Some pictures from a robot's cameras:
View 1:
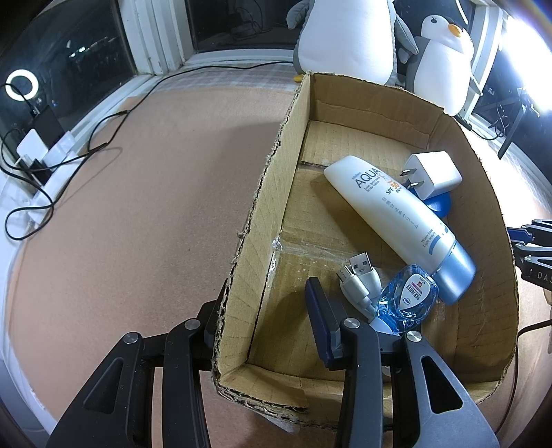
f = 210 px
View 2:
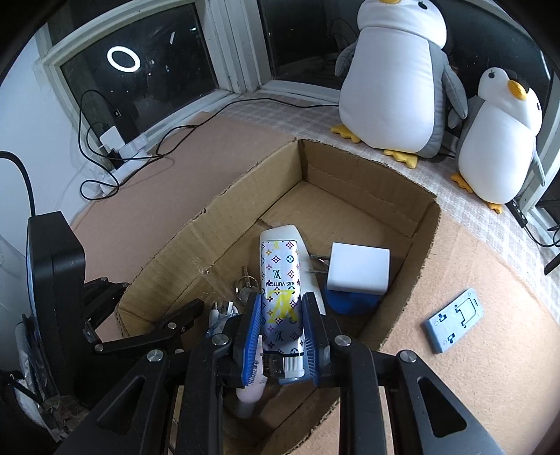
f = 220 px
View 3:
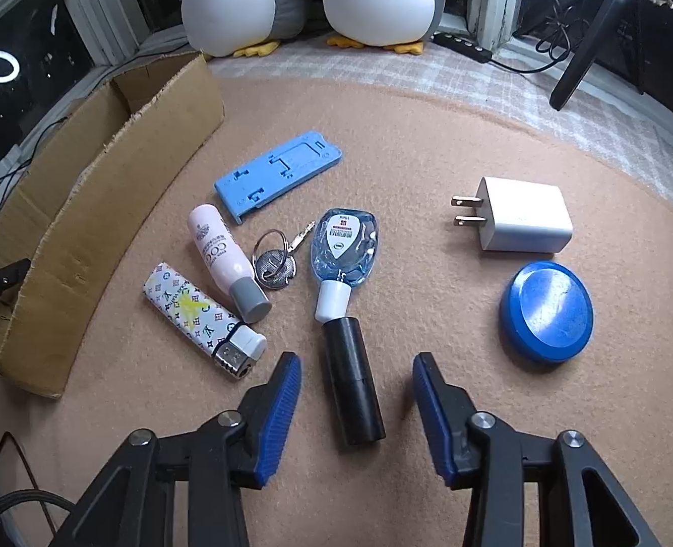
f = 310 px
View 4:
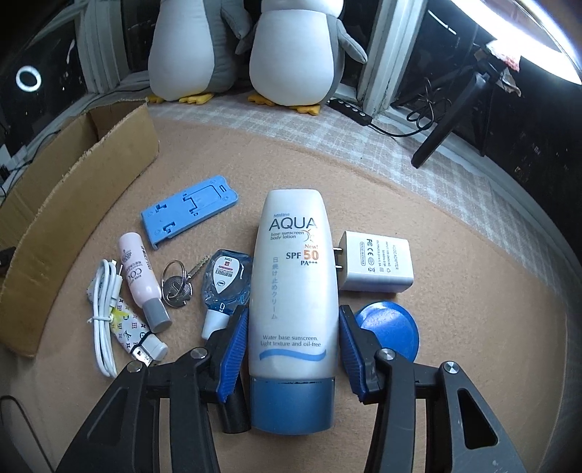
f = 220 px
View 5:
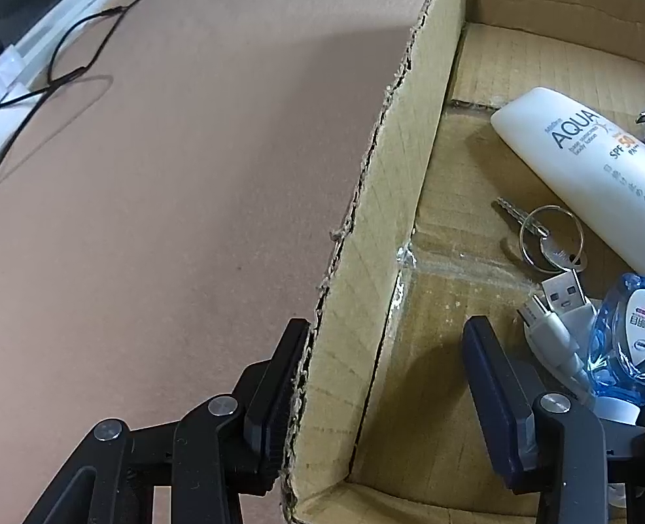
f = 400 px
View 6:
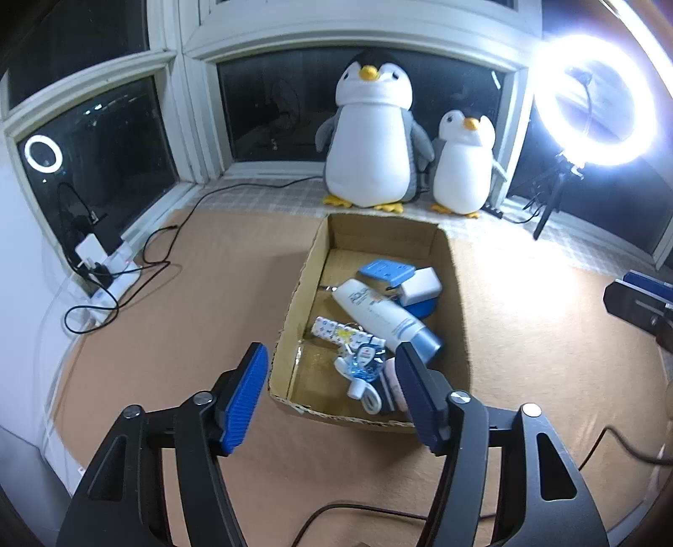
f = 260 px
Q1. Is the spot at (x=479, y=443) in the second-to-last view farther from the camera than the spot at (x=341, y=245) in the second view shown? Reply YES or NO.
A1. NO.

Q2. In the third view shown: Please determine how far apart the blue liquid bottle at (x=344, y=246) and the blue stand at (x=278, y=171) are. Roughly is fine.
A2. Approximately 7 centimetres.

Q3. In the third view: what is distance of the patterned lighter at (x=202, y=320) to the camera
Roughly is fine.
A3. Approximately 14 centimetres.

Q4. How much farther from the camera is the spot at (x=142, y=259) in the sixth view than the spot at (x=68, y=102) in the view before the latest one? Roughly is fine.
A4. 14 centimetres.

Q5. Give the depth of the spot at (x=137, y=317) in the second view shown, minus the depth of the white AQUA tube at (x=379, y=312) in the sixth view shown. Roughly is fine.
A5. -11 centimetres.

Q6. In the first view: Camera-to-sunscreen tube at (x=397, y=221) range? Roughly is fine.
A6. Approximately 12 centimetres.

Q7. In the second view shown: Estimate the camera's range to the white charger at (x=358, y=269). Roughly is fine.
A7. Approximately 15 centimetres.

